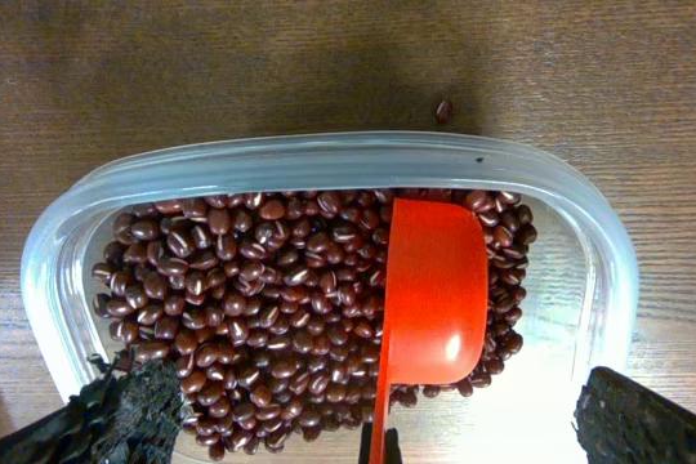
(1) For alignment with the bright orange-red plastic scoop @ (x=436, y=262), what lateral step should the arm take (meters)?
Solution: 0.014 meters to the right to line up with the bright orange-red plastic scoop @ (x=436, y=262).
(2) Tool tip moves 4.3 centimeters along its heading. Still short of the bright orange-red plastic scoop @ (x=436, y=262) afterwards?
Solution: no
